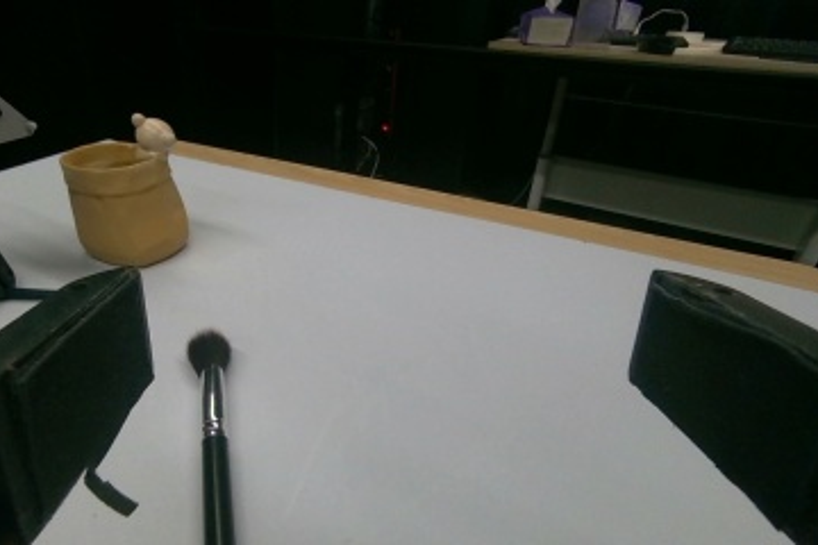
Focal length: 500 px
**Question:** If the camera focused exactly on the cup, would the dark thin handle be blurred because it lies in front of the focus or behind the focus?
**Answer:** In front of the focus

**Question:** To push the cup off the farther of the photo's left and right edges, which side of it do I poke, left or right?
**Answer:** Left

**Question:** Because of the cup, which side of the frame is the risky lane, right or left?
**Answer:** Left

